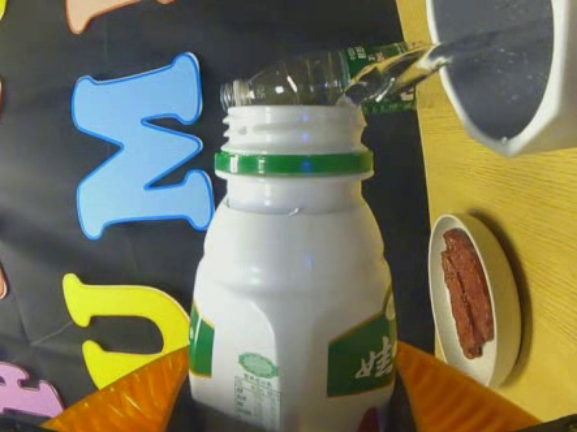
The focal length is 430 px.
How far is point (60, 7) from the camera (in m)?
0.745
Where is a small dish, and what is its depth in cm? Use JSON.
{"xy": [476, 299], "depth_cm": 35.3}
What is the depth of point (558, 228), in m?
0.246
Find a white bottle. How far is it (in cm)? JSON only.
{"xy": [291, 312], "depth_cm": 9.1}
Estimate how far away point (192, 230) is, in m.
0.744
